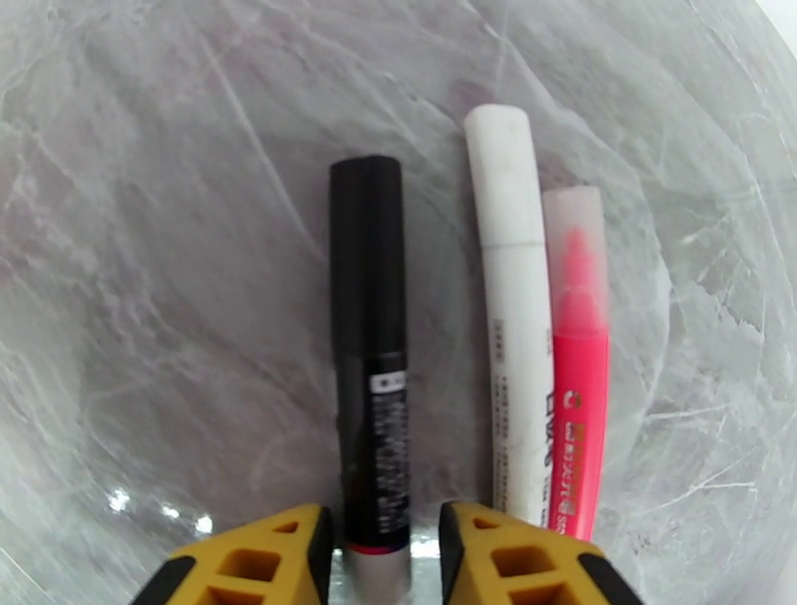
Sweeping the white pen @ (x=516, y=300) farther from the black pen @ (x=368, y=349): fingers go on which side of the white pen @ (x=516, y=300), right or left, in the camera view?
left
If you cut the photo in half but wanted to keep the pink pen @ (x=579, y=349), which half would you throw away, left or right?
left
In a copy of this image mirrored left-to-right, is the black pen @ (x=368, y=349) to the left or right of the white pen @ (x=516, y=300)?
right
